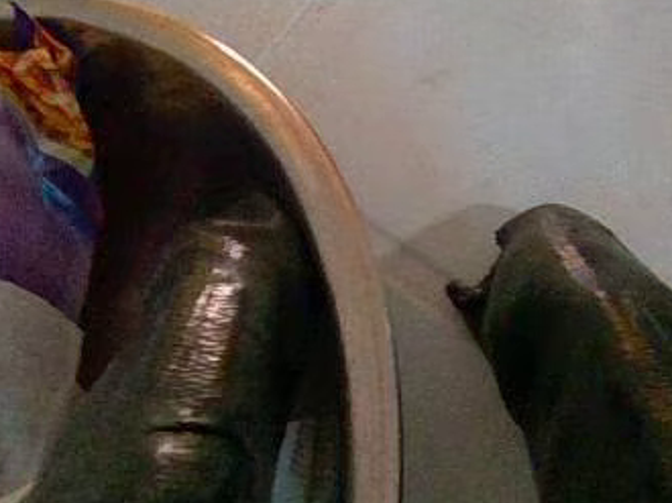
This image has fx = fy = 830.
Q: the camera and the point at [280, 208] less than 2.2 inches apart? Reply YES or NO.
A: NO
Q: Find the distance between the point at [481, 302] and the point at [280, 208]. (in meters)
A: 0.030
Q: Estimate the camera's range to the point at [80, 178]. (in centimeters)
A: 12.2
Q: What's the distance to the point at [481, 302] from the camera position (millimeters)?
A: 104
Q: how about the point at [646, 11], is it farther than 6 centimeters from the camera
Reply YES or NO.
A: YES
